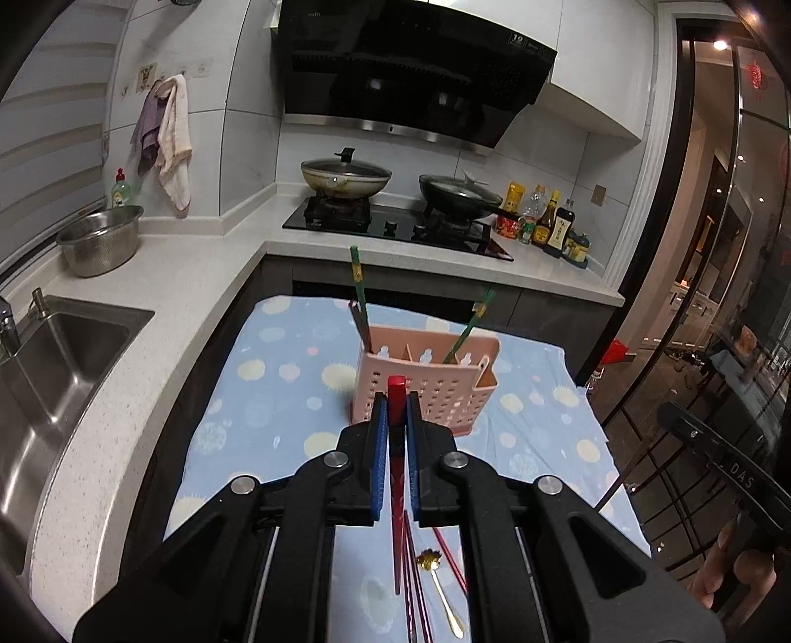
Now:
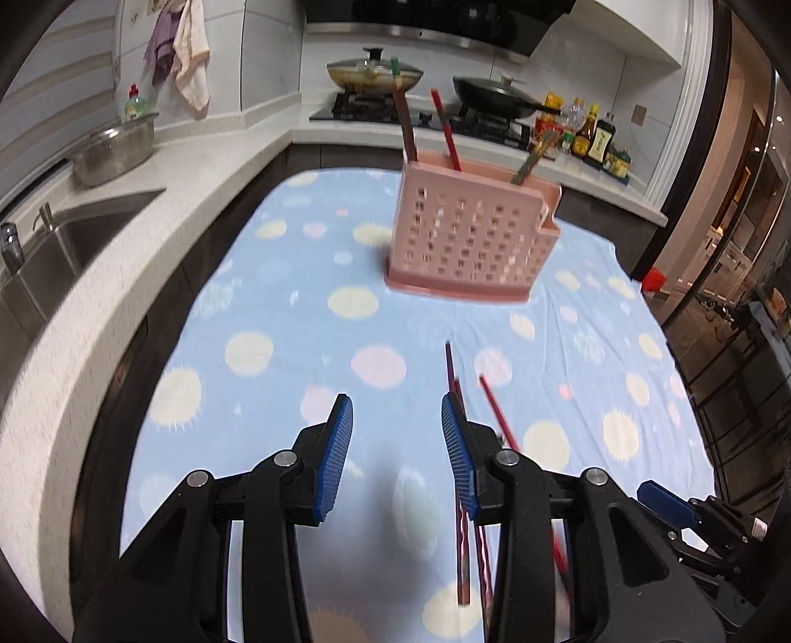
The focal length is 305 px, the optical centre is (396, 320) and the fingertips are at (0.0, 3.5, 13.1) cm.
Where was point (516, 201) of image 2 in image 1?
[454, 374]
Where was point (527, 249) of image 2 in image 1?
[467, 402]
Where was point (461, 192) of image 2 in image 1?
[408, 372]
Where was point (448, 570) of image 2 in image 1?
[401, 638]
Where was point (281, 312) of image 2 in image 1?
[267, 455]
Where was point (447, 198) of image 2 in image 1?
[396, 376]
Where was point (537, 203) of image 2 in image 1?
[473, 372]
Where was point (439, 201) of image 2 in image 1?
[390, 379]
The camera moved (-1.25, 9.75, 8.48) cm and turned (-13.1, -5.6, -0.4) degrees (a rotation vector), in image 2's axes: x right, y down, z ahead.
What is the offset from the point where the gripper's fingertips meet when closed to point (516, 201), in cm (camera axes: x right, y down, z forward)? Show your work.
Match in image 1: (454, 374)
Lens distortion: too large to triangulate
Depth: about 25.9 cm
Right of the camera: about 11.5 cm
Down from the camera: about -11.4 cm
From the fingertips = (right, down, depth) - fingertips = (11.5, -11.4, 25.9) - (0.0, 3.5, 13.1) = (11.5, -14.9, 12.8) cm
Between the fingers? no
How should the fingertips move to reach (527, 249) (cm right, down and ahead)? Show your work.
Match in image 1: (467, 402)
Lens distortion: too large to triangulate
Depth: about 30.5 cm
Right of the camera: about 14.4 cm
Down from the camera: about -7.8 cm
From the fingertips = (right, down, depth) - fingertips = (14.4, -7.8, 30.5) - (0.0, 3.5, 13.1) = (14.4, -11.3, 17.4) cm
Between the fingers? no
